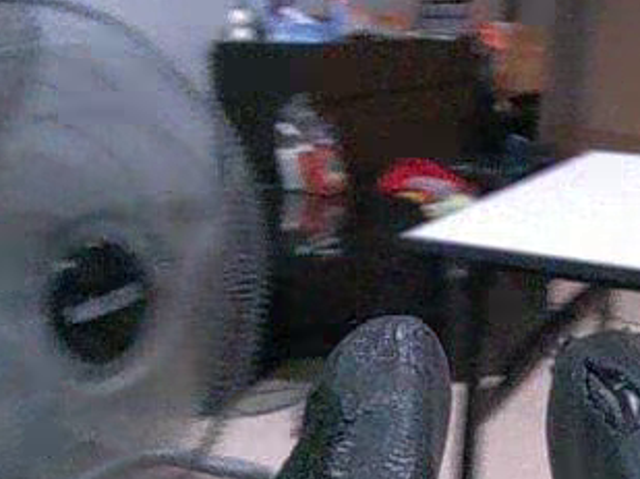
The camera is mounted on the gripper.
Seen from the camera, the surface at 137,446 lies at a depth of 73.7 centimetres.
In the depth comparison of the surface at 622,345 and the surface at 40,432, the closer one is the surface at 622,345.
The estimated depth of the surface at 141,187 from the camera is 69.9 centimetres.
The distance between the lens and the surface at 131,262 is 69.0 centimetres.
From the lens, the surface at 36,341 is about 64.9 centimetres away.
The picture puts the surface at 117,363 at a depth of 68.6 centimetres.
